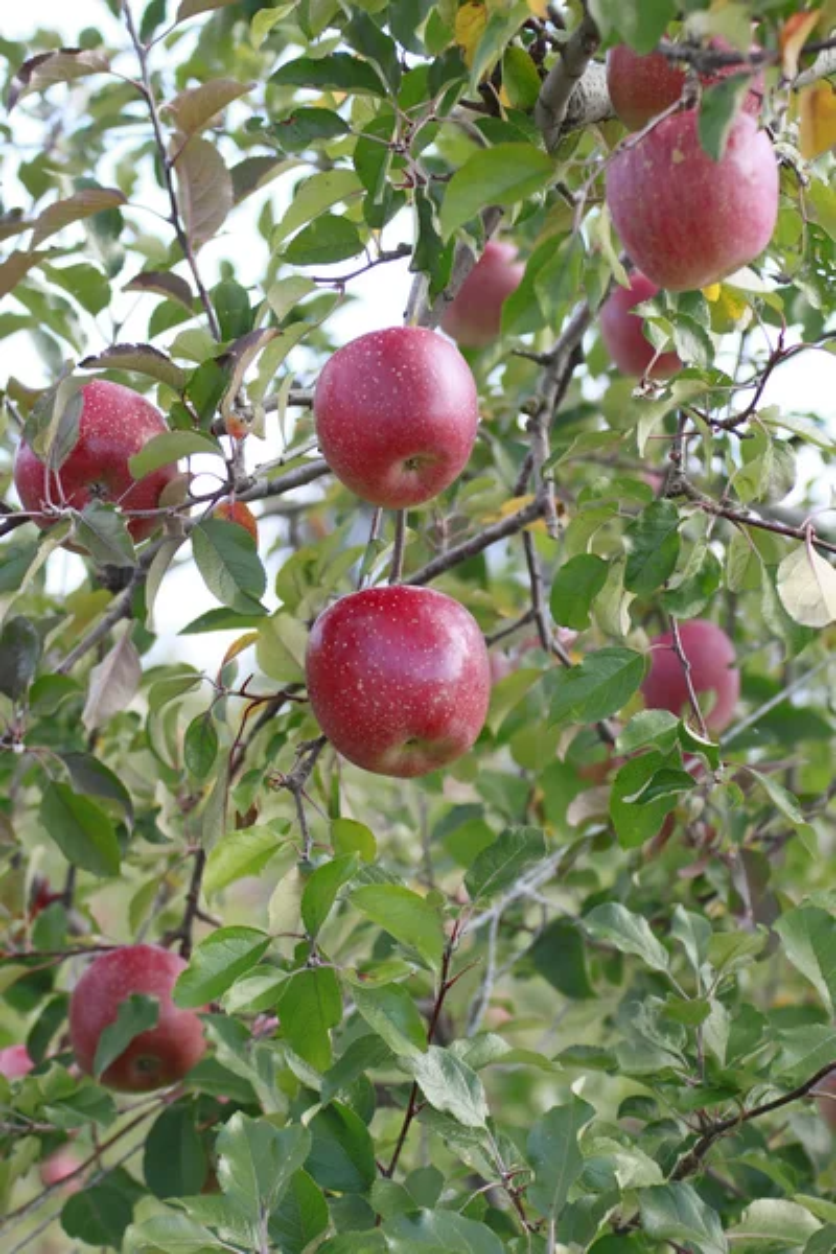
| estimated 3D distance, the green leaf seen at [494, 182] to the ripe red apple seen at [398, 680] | 24.5 centimeters |
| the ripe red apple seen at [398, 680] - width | 8.5 centimeters |
